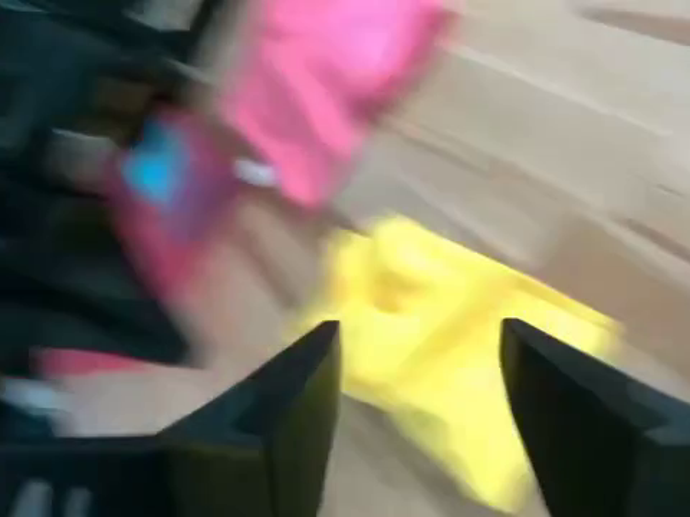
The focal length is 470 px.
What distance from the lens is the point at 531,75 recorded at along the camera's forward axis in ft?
0.884

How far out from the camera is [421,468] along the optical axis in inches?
10.06

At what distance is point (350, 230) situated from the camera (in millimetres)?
334

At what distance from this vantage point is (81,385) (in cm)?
55.4

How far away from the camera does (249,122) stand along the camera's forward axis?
43.7cm

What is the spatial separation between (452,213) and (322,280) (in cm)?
11.0

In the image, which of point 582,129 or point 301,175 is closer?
point 582,129

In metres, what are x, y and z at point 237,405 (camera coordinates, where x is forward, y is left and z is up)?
(0.067, 0.015, -0.021)

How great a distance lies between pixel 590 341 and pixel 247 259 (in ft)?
0.921

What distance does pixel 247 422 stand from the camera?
0.062 metres

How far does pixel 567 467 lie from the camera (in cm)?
7.3

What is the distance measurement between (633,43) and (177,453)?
11.27 inches

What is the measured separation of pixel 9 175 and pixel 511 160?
0.780 ft

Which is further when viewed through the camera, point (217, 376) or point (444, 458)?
point (217, 376)

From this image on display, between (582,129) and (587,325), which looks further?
(582,129)

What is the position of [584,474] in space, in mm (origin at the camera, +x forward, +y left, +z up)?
(68, -37, -33)

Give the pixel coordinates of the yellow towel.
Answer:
[446,345]

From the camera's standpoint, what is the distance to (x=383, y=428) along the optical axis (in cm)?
27.8
